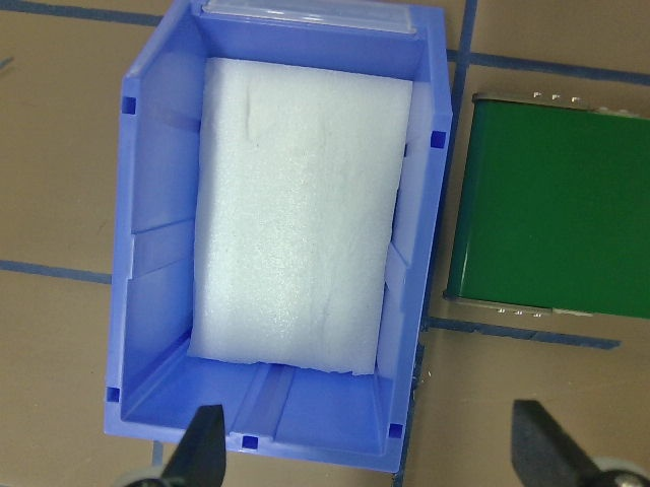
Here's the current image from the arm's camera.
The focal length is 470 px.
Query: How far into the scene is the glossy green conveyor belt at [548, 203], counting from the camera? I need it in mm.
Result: It's 360 mm away.
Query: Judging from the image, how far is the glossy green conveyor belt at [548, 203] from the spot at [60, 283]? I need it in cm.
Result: About 44.4 cm.
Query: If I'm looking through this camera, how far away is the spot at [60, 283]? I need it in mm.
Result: About 454 mm from the camera.
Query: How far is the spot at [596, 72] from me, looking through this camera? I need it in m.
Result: The spot at [596, 72] sits about 0.408 m away.
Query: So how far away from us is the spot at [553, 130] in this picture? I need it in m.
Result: Roughly 0.351 m from the viewpoint.
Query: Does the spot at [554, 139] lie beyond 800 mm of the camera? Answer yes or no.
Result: no
